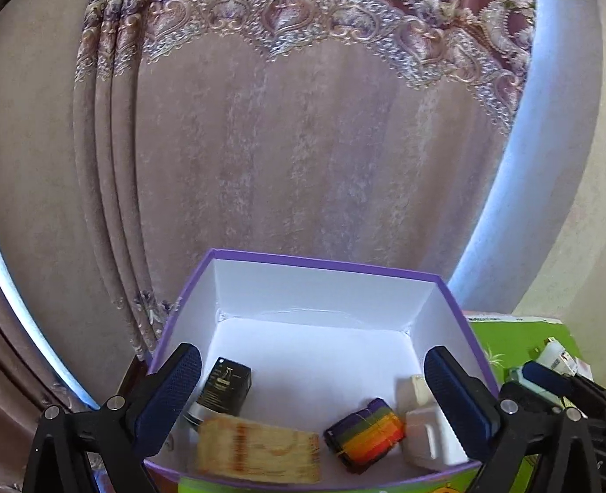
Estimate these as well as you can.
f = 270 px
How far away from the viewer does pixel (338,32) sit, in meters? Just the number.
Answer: 0.377
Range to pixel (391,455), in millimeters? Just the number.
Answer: 207
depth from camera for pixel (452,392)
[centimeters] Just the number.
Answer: 7.5
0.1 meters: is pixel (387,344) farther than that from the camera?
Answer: yes
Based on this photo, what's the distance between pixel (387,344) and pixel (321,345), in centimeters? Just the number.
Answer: 9.4
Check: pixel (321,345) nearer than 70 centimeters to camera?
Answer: yes
